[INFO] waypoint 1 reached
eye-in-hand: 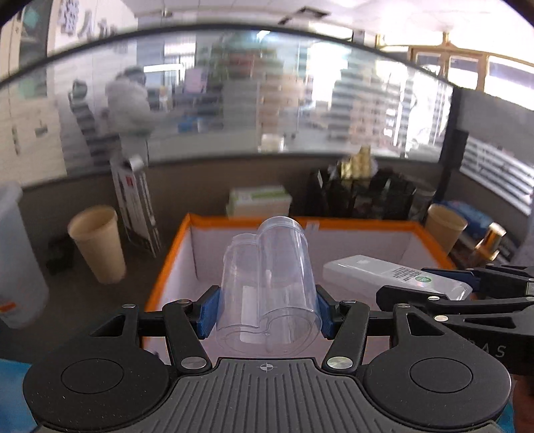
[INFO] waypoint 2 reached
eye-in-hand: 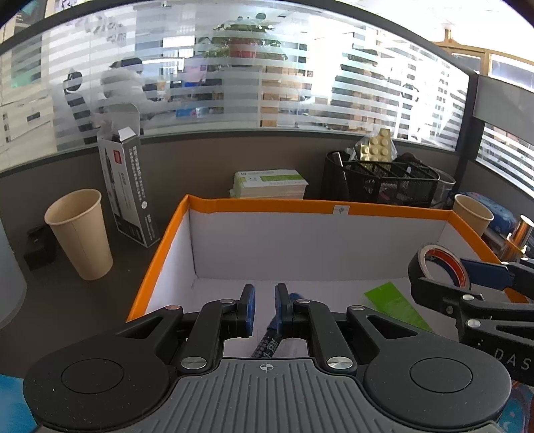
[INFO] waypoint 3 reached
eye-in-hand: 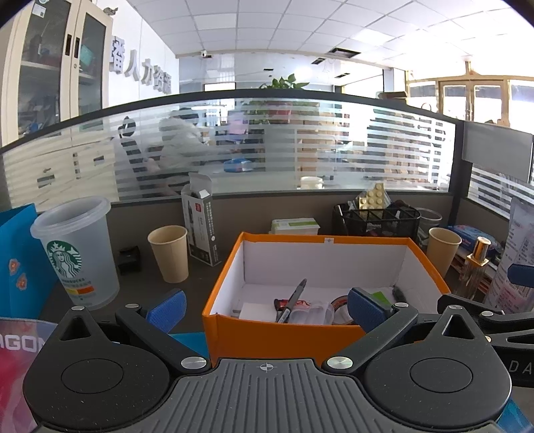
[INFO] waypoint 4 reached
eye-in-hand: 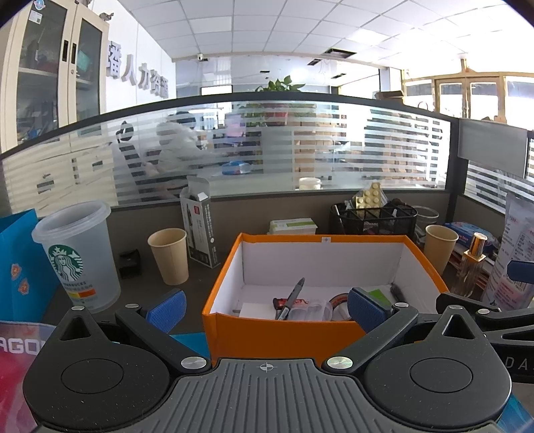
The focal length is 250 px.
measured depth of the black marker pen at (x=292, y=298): 0.343m.
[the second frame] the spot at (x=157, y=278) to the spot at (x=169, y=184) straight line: 0.223m.
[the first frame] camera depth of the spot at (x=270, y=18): 3.538m.
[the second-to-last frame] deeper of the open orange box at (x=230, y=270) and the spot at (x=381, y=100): The spot at (x=381, y=100).
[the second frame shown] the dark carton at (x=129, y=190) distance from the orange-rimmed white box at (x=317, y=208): 0.210m.
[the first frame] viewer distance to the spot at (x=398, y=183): 0.415m.
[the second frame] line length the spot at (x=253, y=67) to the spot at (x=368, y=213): 0.238m.
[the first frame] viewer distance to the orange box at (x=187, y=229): 0.264m.
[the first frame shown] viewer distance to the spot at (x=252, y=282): 0.129m.
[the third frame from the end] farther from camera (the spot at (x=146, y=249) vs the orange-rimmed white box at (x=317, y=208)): The spot at (x=146, y=249).
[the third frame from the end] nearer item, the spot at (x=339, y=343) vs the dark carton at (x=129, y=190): The spot at (x=339, y=343).
